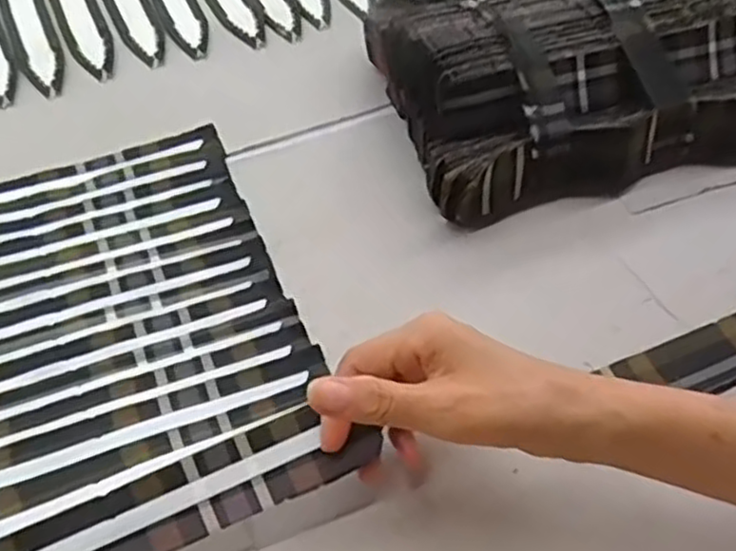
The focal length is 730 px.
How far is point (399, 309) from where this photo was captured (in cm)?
45.7

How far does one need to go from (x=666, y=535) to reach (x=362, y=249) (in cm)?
25.1

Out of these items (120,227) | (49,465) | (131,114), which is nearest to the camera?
(49,465)

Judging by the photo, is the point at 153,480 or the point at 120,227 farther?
the point at 120,227

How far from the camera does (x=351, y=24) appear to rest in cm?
64.8

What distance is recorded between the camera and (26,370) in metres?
0.425

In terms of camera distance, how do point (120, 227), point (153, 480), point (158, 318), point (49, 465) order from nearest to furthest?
point (153, 480) < point (49, 465) < point (158, 318) < point (120, 227)

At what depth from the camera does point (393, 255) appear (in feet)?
1.608

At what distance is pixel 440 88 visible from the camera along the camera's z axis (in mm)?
497

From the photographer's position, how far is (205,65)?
611mm

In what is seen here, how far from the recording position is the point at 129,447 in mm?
395

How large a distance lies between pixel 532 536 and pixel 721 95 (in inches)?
13.61

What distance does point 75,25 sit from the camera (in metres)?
0.636

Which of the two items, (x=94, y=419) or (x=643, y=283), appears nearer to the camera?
(x=94, y=419)

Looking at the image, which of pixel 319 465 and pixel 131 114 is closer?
pixel 319 465

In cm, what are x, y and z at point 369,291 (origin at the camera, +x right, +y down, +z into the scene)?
(0.1, 1.1, 46.6)

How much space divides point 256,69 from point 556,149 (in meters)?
0.257

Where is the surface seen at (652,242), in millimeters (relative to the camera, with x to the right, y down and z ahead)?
(194, -21, 497)

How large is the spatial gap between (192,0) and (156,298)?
12.83 inches

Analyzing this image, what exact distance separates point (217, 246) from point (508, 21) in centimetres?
25.6

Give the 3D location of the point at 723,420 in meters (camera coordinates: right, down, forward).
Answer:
(0.155, 0.064, 0.312)

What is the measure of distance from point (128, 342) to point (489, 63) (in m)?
0.293

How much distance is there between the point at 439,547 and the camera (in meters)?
0.361
